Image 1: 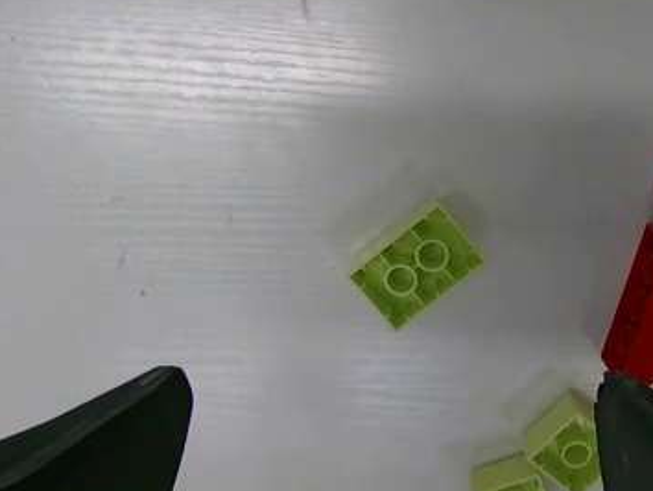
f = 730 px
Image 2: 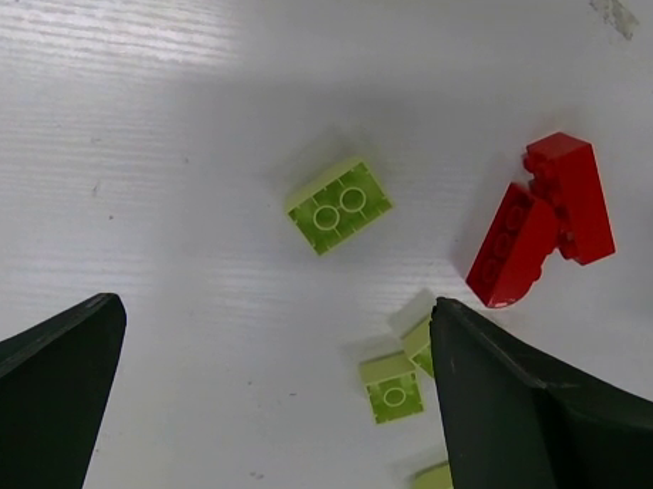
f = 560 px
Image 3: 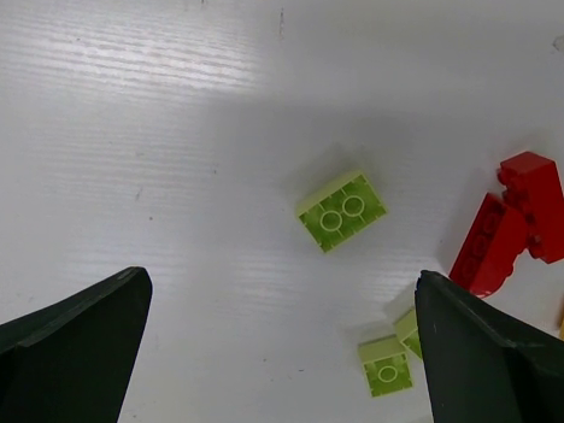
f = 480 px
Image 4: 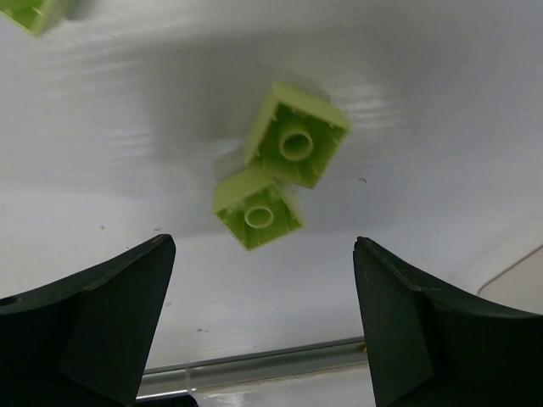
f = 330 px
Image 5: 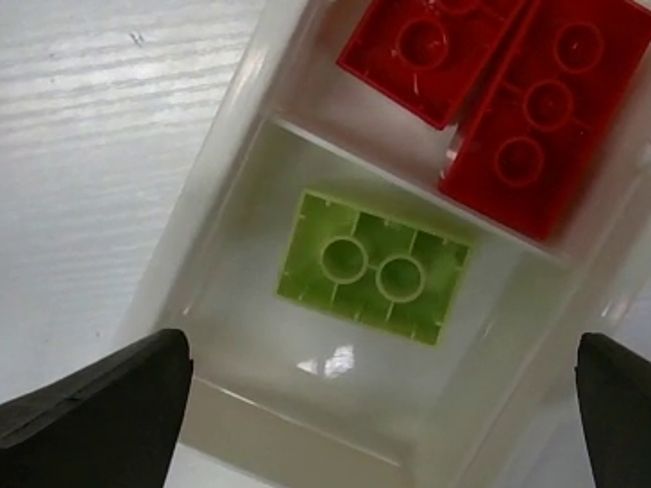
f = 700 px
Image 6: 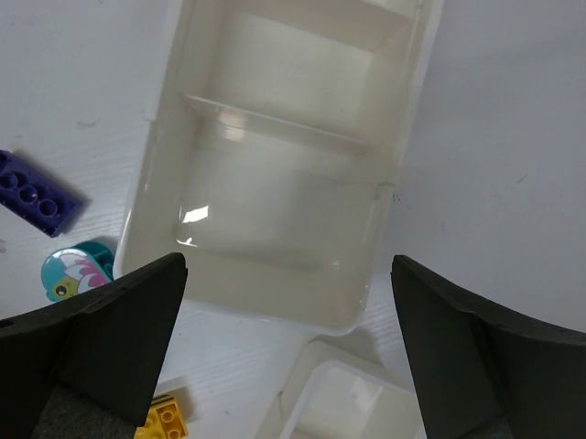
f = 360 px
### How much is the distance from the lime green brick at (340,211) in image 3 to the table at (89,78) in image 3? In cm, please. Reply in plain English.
The segment joining the lime green brick at (340,211) in image 3 and the table at (89,78) in image 3 has a length of 16.4 centimeters.

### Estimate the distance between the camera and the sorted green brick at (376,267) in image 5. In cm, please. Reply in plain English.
The distance between the lens and the sorted green brick at (376,267) in image 5 is 19.0 centimeters.

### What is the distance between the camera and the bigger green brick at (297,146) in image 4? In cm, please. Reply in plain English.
The image puts the bigger green brick at (297,146) in image 4 at a depth of 13.5 centimeters.

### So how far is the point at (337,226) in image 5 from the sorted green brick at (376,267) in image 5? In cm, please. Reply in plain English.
The 3D distance between the point at (337,226) in image 5 and the sorted green brick at (376,267) in image 5 comes to 1.5 centimeters.

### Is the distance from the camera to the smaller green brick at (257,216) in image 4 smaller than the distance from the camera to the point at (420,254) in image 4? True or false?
True

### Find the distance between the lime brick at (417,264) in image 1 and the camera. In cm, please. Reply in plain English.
From where the picture was taken, the lime brick at (417,264) in image 1 is about 28.6 centimeters away.

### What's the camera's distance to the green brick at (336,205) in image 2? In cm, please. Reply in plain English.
The distance from the camera to the green brick at (336,205) in image 2 comes out to 28.2 centimeters.

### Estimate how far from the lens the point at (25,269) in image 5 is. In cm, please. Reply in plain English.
The point at (25,269) in image 5 is at a depth of 21.9 centimeters.

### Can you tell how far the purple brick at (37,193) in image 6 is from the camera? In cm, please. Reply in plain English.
The purple brick at (37,193) in image 6 appears at a camera distance of 25.7 centimeters.

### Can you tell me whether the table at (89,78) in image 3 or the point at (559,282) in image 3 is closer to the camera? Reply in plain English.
From the camera's viewpoint, the closer of the table at (89,78) in image 3 and the point at (559,282) in image 3 is the table at (89,78) in image 3.

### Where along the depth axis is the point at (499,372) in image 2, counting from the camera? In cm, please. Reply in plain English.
The image puts the point at (499,372) in image 2 at a depth of 9.6 centimeters.

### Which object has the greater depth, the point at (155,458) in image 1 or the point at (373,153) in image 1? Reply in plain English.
Between the point at (155,458) in image 1 and the point at (373,153) in image 1, the more distant from the lens is the point at (373,153) in image 1.

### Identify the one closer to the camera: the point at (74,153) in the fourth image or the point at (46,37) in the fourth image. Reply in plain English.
The point at (74,153) in the fourth image and the point at (46,37) in the fourth image differ in depth, and the closer of them is the point at (46,37) in the fourth image.

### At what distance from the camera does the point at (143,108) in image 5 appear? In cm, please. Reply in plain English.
The range from the camera to the point at (143,108) in image 5 is 20.6 centimeters.

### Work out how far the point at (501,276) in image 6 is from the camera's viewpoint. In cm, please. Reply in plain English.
The z-distance from the camera to the point at (501,276) in image 6 is 32.8 centimeters.

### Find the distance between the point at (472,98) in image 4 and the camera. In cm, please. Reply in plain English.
Relative to the camera, the point at (472,98) in image 4 sits at a depth of 14.8 centimeters.

